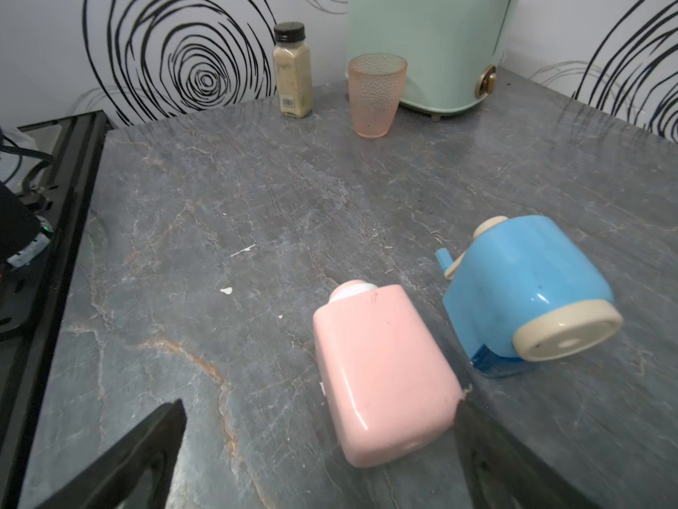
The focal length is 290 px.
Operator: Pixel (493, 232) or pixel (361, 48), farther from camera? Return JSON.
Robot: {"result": "pixel (361, 48)"}
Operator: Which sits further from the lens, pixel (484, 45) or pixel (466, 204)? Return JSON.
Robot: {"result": "pixel (484, 45)"}
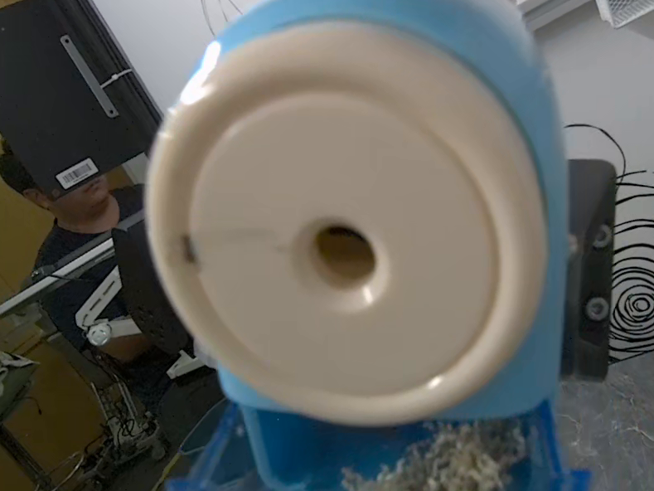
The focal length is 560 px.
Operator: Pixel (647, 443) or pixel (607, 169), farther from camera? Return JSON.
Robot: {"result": "pixel (647, 443)"}
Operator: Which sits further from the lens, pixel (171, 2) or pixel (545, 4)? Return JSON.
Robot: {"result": "pixel (171, 2)"}
